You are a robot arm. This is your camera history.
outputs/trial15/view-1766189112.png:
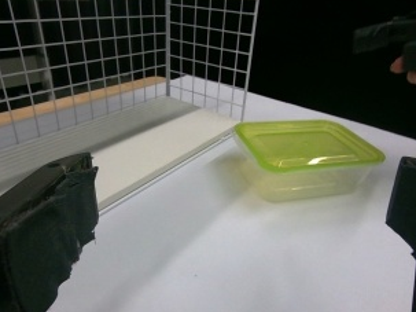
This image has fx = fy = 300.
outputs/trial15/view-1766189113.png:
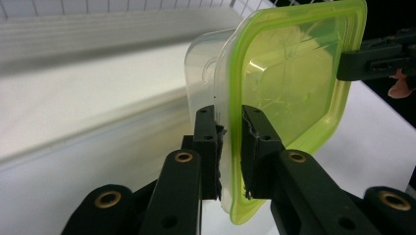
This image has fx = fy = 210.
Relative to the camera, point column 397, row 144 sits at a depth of 36cm.
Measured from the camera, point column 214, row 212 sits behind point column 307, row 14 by 7cm.
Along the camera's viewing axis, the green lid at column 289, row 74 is 17cm out.
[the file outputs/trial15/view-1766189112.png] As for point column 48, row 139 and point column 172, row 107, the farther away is point column 172, row 107.
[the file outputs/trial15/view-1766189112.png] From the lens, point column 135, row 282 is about 22cm away.
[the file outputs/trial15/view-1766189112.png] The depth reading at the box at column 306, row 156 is 32cm.
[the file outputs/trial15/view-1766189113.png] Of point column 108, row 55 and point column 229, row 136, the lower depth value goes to point column 229, row 136.
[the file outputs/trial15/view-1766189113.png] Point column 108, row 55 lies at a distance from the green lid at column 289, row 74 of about 19cm.
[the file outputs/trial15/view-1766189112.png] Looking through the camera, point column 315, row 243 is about 27cm away.
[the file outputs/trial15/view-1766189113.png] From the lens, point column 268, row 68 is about 15cm away.
